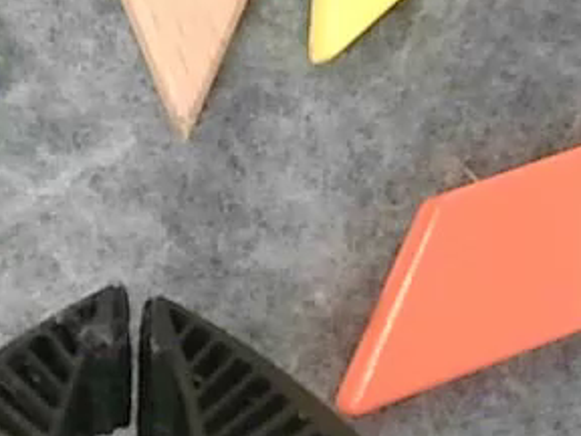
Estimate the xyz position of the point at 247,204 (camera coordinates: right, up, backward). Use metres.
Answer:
(-0.007, 0.002, -0.138)

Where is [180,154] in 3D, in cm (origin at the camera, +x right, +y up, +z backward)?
(-1.6, 0.9, -13.6)

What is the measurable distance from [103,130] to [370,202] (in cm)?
4.2

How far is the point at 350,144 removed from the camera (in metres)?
0.14

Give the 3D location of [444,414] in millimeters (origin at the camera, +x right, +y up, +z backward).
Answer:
(23, -29, -144)

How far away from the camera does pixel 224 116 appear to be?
138 millimetres

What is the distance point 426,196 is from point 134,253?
0.150 ft

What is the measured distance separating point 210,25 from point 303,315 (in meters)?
0.04

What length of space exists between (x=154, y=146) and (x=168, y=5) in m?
0.02

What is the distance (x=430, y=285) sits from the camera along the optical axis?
0.13 metres

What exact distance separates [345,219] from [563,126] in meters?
0.04

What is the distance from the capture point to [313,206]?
0.461 feet

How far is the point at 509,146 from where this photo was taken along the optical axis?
147 mm

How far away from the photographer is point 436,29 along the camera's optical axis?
0.476 ft

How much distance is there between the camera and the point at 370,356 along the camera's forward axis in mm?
133

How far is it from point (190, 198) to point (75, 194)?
0.02m

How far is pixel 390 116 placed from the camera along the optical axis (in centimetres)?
14.4

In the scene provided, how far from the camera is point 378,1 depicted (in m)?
0.14
